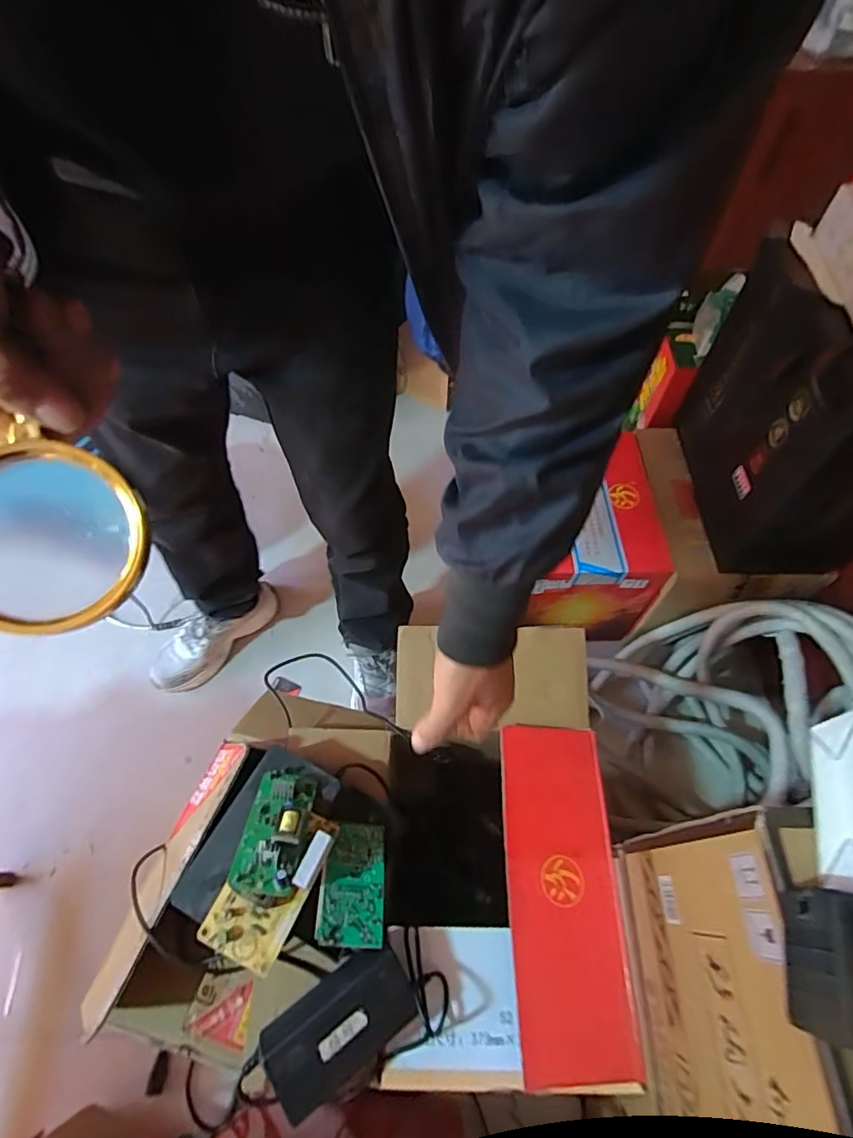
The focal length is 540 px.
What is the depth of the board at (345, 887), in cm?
59.3
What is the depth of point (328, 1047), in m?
0.52
